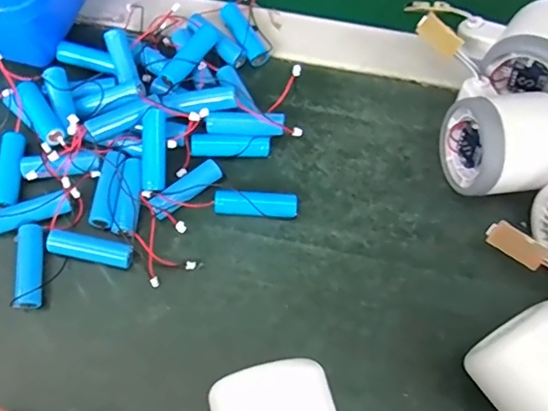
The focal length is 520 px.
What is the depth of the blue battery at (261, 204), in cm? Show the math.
Edge pixels: (214, 201), (298, 207)
True size: about 5.3 cm
Size in the image = sqrt((298 - 214)^2 + (207 - 201)^2) = 84 px
Distance from the camera = focal length * true size / size in the image = 520 * 5.3 / 84 = 32.8 cm
